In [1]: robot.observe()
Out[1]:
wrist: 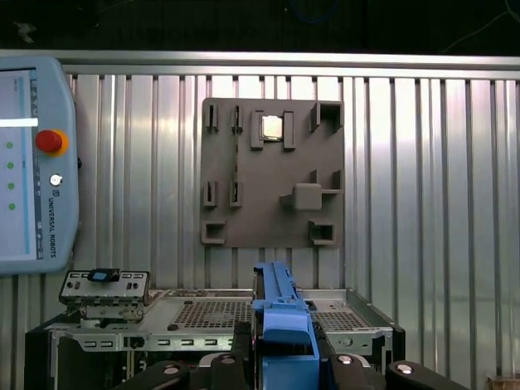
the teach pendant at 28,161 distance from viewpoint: 43.9 cm
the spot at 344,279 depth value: 48.4 cm
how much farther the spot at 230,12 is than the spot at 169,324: 99.6 cm
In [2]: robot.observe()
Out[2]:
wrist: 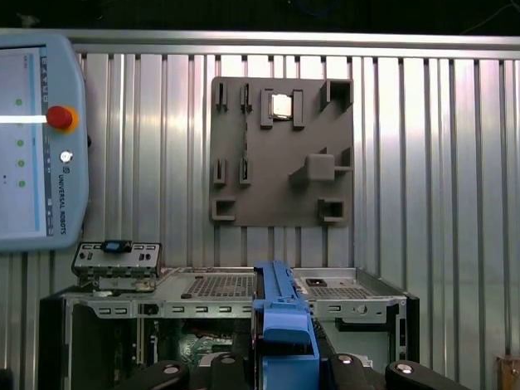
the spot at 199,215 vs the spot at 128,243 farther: the spot at 199,215
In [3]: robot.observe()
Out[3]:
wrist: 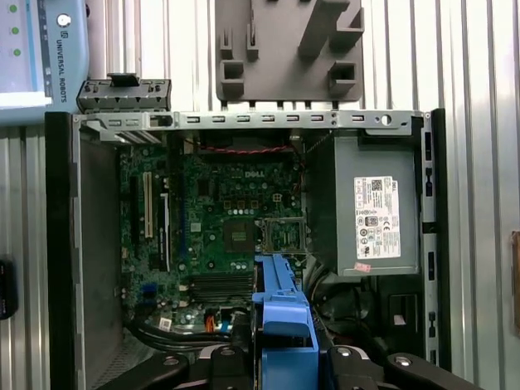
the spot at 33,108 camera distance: 41.4 cm
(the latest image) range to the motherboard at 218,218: 44.4 cm
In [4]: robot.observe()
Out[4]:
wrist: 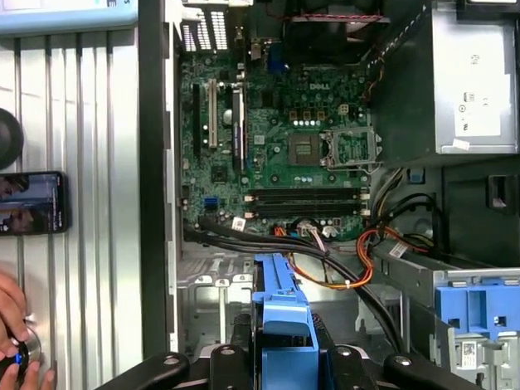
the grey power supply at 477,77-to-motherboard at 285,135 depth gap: 13.4 cm
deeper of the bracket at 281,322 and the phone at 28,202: the phone
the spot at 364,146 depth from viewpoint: 43.3 cm
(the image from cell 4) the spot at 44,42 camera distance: 43.1 cm
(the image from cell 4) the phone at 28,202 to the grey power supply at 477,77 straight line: 52.2 cm
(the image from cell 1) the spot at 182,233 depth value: 47.8 cm
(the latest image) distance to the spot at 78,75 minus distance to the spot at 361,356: 32.4 cm
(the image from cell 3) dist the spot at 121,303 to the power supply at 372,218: 33.8 cm
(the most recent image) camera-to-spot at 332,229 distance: 41.9 cm
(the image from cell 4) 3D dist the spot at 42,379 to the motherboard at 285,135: 44.2 cm
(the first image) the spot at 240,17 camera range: 132.6 cm
